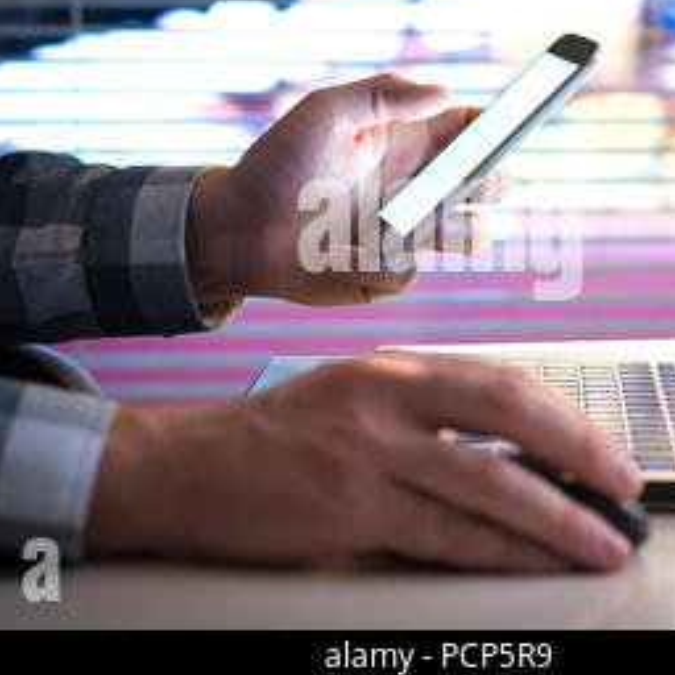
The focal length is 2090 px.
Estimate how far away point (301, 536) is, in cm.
67.5
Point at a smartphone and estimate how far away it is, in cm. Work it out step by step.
Position in the image: (489, 138)
Endpoints: (394, 230), (591, 40)
Apparent size = √((591 − 394)² + (230 − 40)²) = 274 px
True size ≈ 12.4 cm
Distance from the camera = focal length × true size / apparent size = 2090 × 12.4 / 274 = 94.6 cm
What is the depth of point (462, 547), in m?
0.680
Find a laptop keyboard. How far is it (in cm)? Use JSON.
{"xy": [636, 410], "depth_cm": 85.1}
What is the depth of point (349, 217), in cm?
103.4
